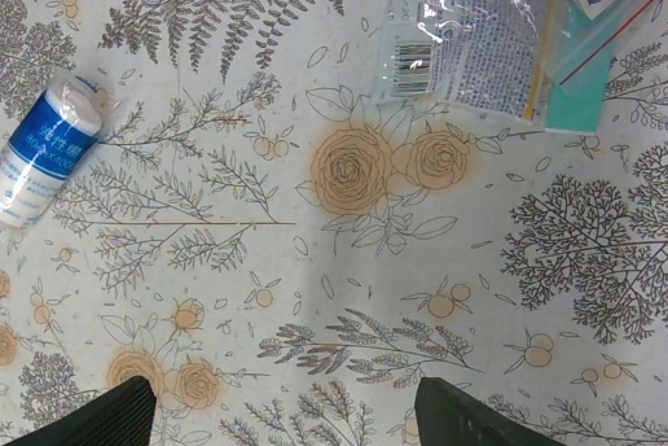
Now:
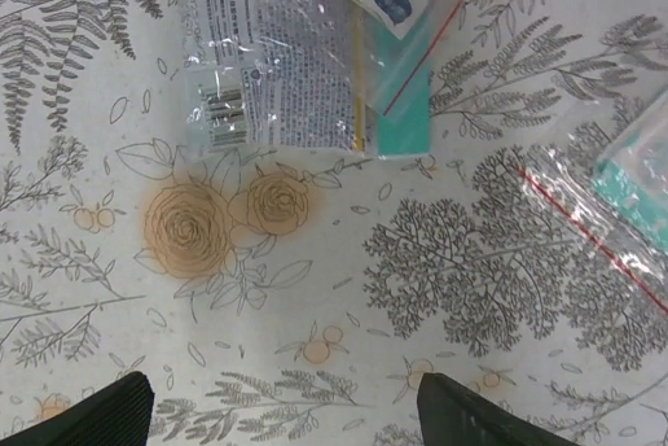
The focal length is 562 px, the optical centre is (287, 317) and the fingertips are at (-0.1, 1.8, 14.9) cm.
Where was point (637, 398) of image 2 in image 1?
out of view
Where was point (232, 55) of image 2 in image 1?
[432, 14]
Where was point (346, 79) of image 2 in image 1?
[531, 49]
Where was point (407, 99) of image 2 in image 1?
[585, 76]
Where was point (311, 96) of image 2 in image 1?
[495, 59]
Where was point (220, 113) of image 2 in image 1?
[408, 64]
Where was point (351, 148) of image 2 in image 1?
[520, 116]
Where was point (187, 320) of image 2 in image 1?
[327, 253]
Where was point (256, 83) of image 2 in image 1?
[448, 41]
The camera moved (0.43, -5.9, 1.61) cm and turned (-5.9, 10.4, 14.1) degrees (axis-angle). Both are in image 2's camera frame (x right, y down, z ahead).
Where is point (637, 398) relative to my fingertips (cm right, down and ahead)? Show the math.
Same point in image 1: out of view, so can't triangulate
Depth ≈ 23.7 cm
Right of the camera = (x - centre x) · depth / focal length = (637 - 287) · 23.7 / 562 = 14.8 cm
Down from the camera = (y - centre y) · depth / focal length = (398 - 317) · 23.7 / 562 = 3.4 cm
Offset = (right, down, depth) - fingertips = (14.8, 3.4, 23.7) - (-0.1, 1.8, 14.9) = (14.9, 1.6, 8.8) cm
Would the fingertips close on that exact spot? no
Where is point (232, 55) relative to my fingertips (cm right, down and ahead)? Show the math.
Same point in image 1: (432, 14)
Lens distortion: small
Without the rotation = (432, 14) rotated by (5.9, -10.4, -14.1) degrees = (246, -74)
Disparity in y = -74 - 55 = -129 px
Pixels from centre = -74 - 317 = -391 px
Depth = (focal length · move down - pixels from centre · move ahead) / disparity = (562 · (-5.9) - (-391) · 1.61) / (-129) = (-3315.8 - (-629.51)) / (-129) = -2686.29 / (-129) = 20.8 cm
Right of the camera = (x - centre x) · depth / focal length = (232 - 287) · 20.8 / 562 = -2.0 cm
Down from the camera = (y - centre y) · depth / focal length = (55 - 317) · 20.8 / 562 = -9.7 cm
Offset = (right, down, depth) - fingertips = (-2.0, -9.7, 20.8) - (-0.1, 1.8, 14.9) = (-1.9, -11.5, 5.9) cm
Would the fingertips close on that exact spot? no
